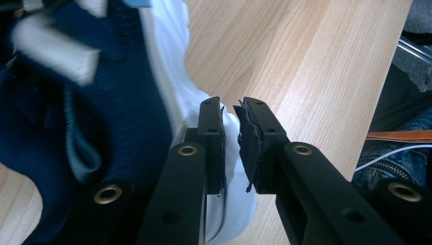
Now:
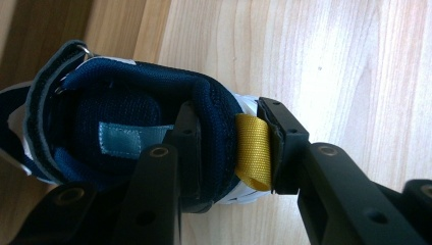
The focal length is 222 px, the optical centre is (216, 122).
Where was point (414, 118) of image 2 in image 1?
hidden
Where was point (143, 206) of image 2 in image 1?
on the gripper
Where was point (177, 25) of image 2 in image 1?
out of view
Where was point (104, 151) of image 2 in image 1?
out of view
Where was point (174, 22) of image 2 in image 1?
out of view
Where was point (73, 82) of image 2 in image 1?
out of view
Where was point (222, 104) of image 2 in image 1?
moved
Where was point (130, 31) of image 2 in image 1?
out of view
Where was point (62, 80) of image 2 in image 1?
out of view
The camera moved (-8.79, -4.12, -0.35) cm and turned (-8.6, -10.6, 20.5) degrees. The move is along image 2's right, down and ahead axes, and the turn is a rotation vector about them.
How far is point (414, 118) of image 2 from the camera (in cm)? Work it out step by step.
Same point in image 1: hidden, so can't triangulate
Estimated depth ≈ 17.9 cm
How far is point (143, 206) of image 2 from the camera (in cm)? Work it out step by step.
Same point in image 1: it moves with the camera, so can't triangulate
Estimated depth ≈ 5.4 cm
